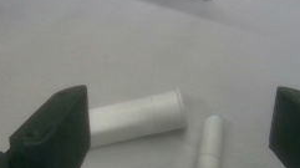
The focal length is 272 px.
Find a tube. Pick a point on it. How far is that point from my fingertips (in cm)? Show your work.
Where the fingertips would meet: at (176, 99), depth ≈ 11.2 cm
Tube: at (136, 117), depth ≈ 16.2 cm
Ahead = object depth − fingertip depth = 16.2 − 11.2 = 5.0 cm
Right of the fingertips ≈ -2.0 cm
Down from the fingertips ≈ 1.4 cm
Total distance = √(ahead² + right² + down²) = √(5.0² + (-2.0)² + 1.4²) = 5.6 cm
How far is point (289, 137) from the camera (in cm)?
8.7
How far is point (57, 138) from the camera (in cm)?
7.2
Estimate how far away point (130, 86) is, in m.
0.21
